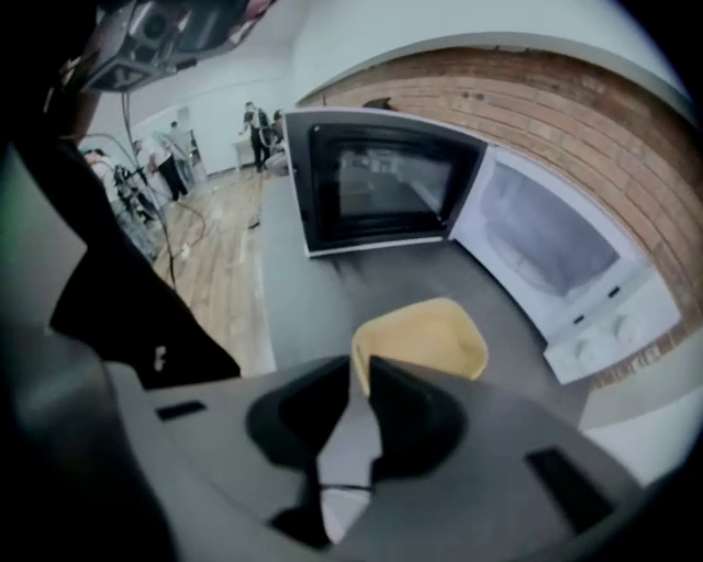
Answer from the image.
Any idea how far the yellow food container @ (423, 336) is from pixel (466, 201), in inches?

11.8 in

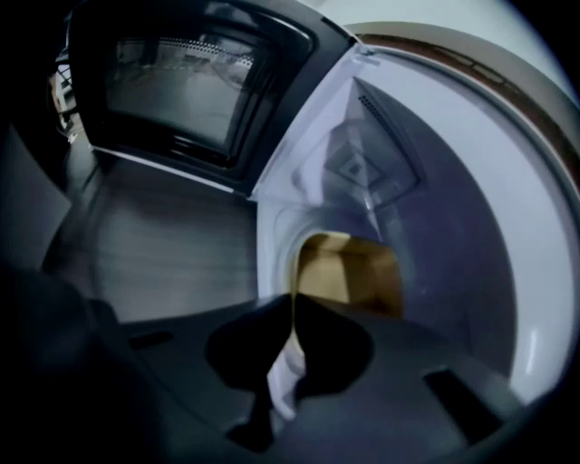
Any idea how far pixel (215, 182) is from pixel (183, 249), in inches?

4.4 in

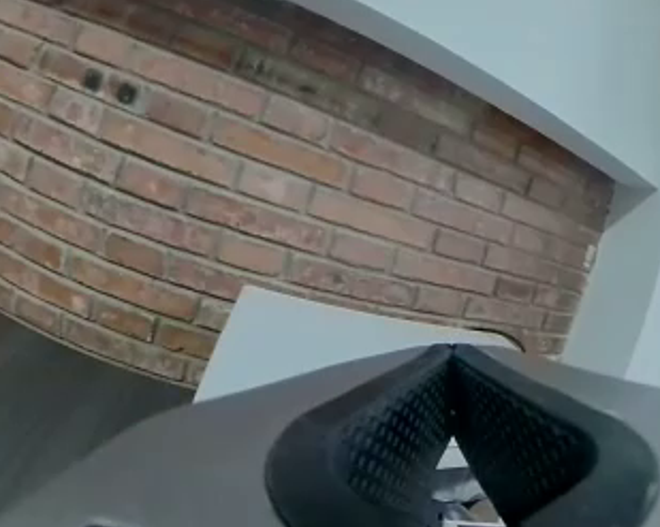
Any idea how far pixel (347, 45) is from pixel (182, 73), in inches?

10.7 in

